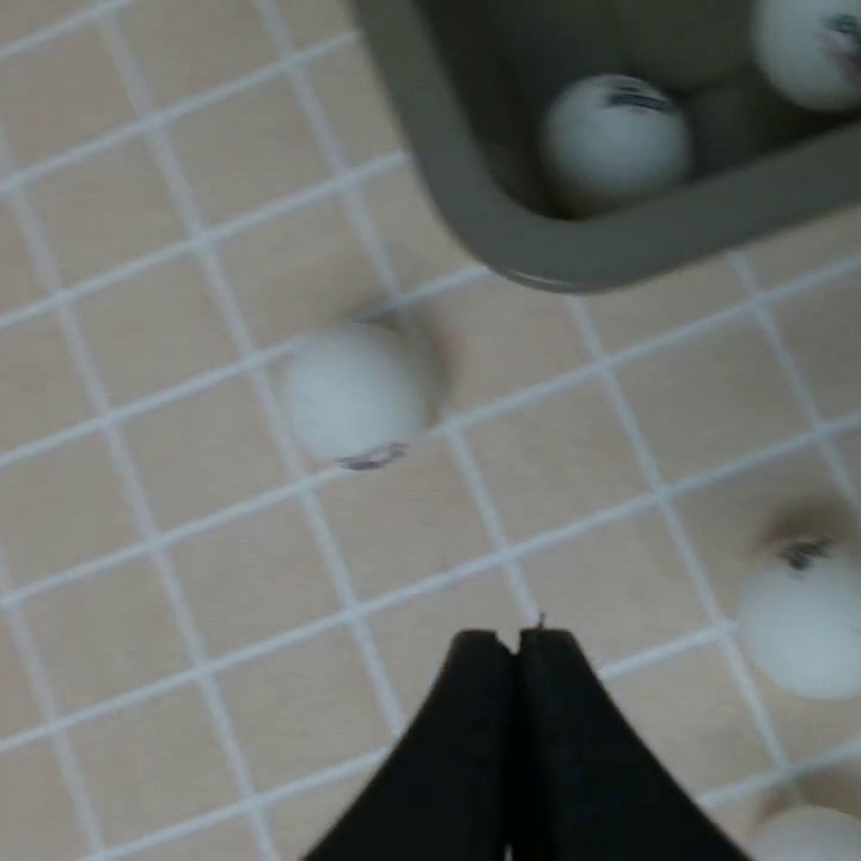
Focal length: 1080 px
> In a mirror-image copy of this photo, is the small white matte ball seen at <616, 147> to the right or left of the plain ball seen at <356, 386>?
left
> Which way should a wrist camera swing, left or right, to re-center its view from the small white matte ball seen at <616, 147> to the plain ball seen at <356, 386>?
left
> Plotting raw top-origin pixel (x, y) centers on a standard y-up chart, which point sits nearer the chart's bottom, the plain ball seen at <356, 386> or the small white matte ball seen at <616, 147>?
the small white matte ball
